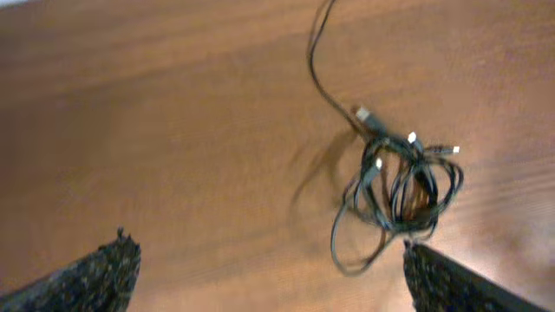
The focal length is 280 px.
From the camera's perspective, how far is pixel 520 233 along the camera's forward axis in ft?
1.067

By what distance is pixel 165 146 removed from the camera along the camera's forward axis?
35.3 centimetres

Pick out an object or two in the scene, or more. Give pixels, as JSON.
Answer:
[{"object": "cables", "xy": [403, 185]}]

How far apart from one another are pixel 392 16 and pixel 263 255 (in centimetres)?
35.5

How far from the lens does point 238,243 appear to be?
1.082 ft

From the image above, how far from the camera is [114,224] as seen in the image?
1.104 ft

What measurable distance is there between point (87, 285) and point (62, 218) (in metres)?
0.348

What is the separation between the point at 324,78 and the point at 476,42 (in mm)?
210

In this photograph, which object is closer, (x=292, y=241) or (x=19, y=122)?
(x=292, y=241)

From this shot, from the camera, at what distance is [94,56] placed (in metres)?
0.379

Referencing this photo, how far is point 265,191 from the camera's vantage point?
1.117 ft

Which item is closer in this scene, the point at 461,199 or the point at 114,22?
the point at 461,199

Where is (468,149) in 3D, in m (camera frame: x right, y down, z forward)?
(0.235, -0.009, 0.344)

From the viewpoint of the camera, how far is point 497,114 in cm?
35.2

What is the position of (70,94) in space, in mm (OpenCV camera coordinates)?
(-274, -83, 369)

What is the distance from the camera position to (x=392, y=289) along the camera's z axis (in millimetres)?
317

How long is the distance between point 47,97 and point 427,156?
0.496m

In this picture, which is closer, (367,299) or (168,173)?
(367,299)
